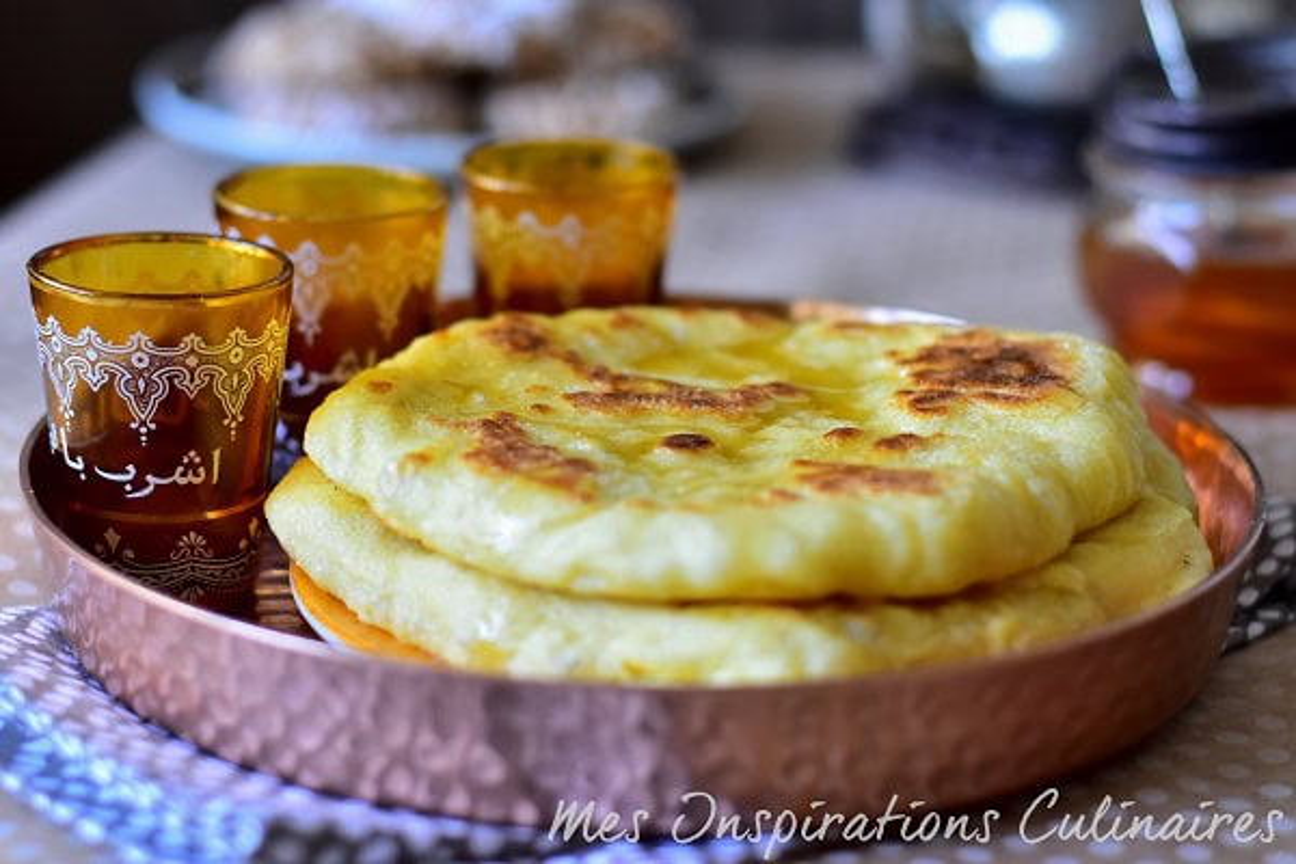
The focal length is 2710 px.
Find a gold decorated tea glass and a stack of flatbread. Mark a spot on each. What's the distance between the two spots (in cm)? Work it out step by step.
Gold decorated tea glass: at (163, 402), depth ≈ 64.7 cm
Stack of flatbread: at (735, 495), depth ≈ 59.4 cm
Gap in the image plane ≈ 13.7 cm
Depth gap = 64.7 - 59.4 = 5.3 cm
Distance = sqrt(gap in the image plane^2 + depth gap^2) = sqrt(13.7^2 + 5.3^2) = 14.7 cm
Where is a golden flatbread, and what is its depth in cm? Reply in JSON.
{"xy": [722, 629], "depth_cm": 57.3}
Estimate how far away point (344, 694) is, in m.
0.58
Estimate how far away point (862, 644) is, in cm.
57.6
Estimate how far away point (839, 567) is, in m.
0.57
